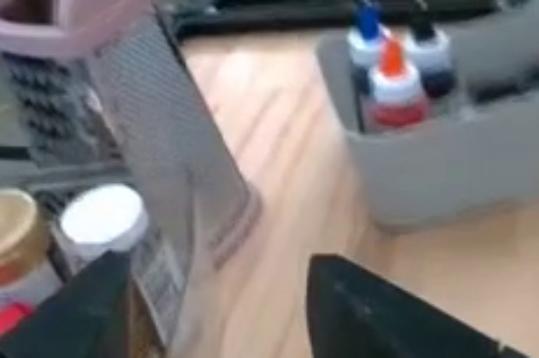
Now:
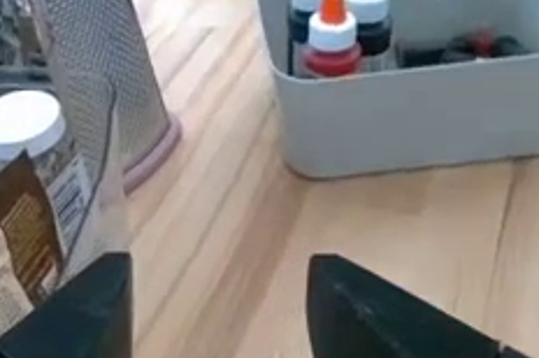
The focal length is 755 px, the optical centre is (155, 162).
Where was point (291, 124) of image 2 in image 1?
[368, 179]
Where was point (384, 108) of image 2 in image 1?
[460, 153]
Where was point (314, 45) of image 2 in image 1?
[380, 99]
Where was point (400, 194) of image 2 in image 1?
[491, 235]
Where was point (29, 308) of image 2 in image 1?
out of view
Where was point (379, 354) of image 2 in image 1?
on the gripper
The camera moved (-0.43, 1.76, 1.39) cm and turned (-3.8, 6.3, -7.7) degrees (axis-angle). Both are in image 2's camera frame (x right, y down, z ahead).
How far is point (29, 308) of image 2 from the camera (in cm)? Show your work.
In image 1: out of view, so can't triangulate
Depth by eye ≈ 35.9 cm
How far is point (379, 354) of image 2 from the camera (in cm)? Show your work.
In image 1: it moves with the camera, so can't triangulate
Depth by eye ≈ 7.9 cm
